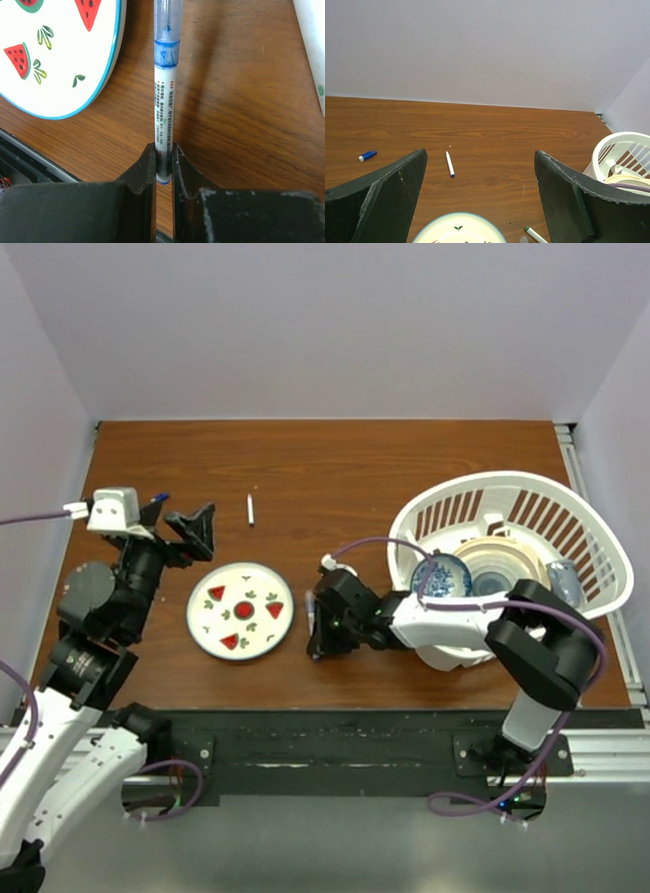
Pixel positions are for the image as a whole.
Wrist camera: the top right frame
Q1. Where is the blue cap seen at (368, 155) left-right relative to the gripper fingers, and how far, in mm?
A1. left: 293 mm

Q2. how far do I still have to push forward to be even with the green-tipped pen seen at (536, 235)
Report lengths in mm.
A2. 26 mm

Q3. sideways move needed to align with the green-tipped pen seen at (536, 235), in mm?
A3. right: 111 mm

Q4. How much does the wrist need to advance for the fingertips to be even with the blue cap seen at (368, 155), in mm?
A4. 183 mm

